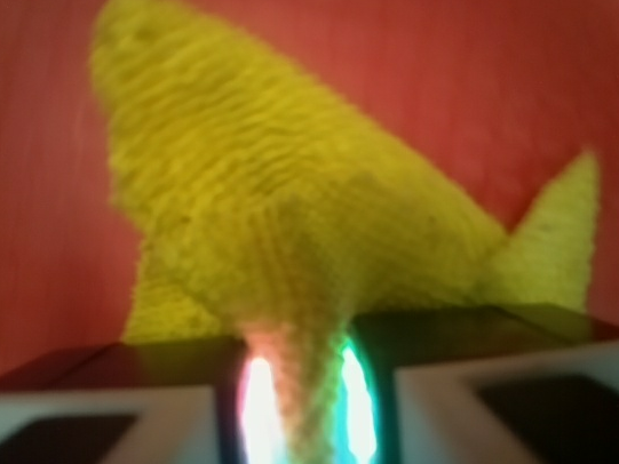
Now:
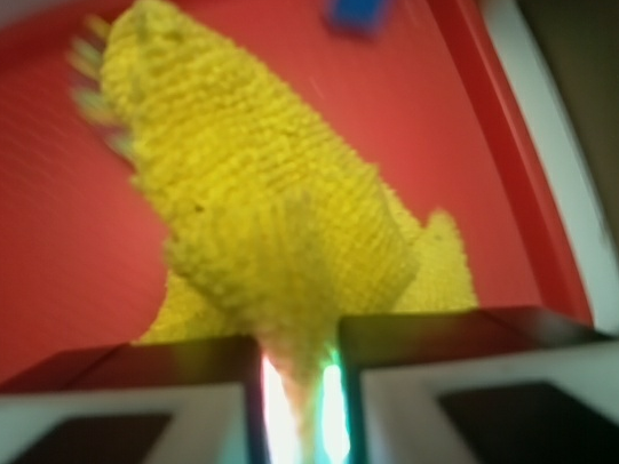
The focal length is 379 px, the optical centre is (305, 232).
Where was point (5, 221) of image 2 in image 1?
out of view
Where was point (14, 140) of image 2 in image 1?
out of view
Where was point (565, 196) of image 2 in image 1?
out of view
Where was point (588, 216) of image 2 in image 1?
out of view
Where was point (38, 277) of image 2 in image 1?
out of view
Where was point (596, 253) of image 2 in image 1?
out of view
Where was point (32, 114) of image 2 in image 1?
out of view
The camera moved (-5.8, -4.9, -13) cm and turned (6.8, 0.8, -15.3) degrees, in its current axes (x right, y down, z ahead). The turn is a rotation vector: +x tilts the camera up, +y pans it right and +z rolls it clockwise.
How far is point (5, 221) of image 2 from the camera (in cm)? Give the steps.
Match in image 1: out of view, so can't triangulate
Depth ≈ 20.5 cm
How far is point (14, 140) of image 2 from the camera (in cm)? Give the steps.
Match in image 1: out of view, so can't triangulate
Depth ≈ 20.7 cm
